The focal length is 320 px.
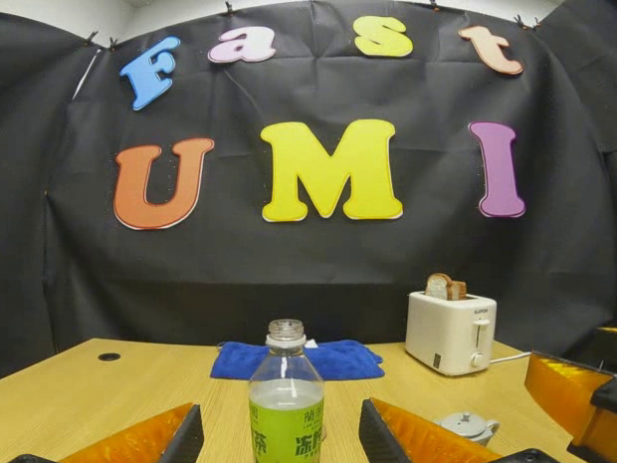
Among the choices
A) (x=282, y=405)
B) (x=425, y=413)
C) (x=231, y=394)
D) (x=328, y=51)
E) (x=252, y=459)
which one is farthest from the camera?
(x=328, y=51)

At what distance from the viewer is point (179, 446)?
0.289 ft

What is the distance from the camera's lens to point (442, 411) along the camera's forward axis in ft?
1.180

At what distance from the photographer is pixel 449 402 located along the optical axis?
38.4 centimetres

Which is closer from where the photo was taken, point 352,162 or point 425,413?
point 425,413

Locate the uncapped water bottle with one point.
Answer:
(286, 413)

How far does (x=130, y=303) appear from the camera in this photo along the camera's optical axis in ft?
2.248

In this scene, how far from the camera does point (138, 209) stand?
0.725 metres

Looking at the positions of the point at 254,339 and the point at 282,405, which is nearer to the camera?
the point at 282,405

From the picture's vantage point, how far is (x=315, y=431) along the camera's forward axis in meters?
0.185

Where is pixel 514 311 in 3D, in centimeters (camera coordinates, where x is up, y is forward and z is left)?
(-20.9, 67.3, -54.5)

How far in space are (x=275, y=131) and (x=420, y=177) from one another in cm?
38.7

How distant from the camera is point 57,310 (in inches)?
25.31

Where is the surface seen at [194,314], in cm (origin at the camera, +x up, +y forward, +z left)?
(-22.2, 69.9, 27.5)

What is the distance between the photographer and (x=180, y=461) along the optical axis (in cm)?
8.5

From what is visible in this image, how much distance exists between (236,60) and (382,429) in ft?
3.421

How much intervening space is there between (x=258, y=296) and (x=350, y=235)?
0.270 m

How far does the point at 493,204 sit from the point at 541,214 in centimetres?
15.8
